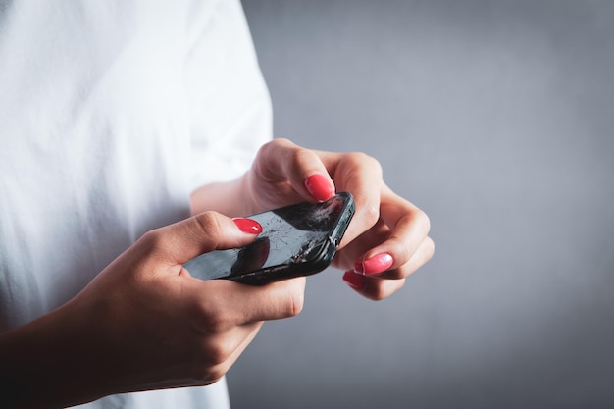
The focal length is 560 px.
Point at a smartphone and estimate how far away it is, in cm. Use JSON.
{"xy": [281, 243], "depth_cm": 32.7}
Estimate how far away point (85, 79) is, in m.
0.38
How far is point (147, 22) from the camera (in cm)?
40.5
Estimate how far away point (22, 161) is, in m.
0.35
